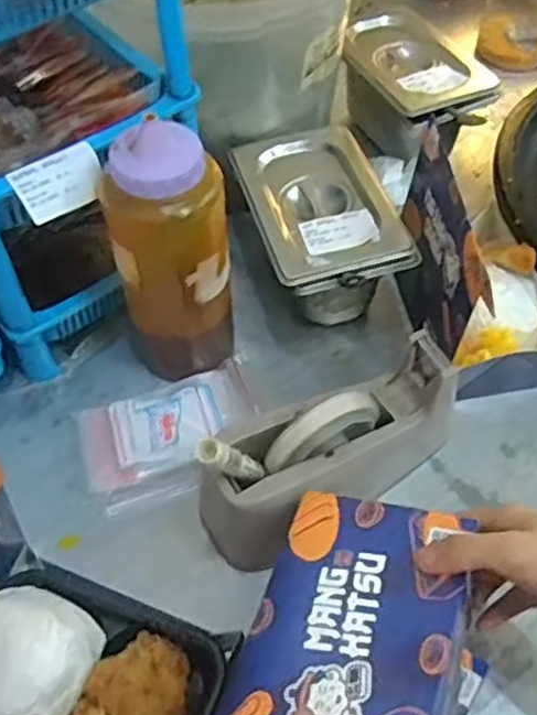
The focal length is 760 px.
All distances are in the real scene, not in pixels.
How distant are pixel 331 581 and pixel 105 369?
0.989 ft

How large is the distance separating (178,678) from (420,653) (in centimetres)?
17.2

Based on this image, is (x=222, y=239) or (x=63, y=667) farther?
(x=222, y=239)

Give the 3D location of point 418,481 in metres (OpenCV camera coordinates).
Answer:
(0.117, 0.097, 0.588)

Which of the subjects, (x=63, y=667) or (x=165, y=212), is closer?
(x=63, y=667)

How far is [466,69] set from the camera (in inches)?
28.55

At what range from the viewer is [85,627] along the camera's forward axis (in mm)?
489

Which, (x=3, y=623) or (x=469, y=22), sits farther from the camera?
(x=469, y=22)

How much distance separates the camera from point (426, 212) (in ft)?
2.020

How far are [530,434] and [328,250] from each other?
0.223 metres

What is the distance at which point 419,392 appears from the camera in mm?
553

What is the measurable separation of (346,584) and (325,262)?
0.246 meters

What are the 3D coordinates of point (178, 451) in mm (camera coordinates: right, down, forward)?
(-69, 72, 587)

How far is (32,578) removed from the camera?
1.707 feet

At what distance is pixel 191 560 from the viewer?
0.554 m

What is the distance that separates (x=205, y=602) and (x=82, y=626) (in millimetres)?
89

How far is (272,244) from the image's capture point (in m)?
0.599

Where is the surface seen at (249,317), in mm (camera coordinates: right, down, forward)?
(-17, -36, 676)

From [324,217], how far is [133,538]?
291mm

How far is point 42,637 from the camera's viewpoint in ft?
1.529

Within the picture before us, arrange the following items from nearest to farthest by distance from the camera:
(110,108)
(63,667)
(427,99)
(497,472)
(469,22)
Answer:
(63,667) < (110,108) < (497,472) < (427,99) < (469,22)

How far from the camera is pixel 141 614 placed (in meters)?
0.503

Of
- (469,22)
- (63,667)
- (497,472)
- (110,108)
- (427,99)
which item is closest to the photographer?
(63,667)
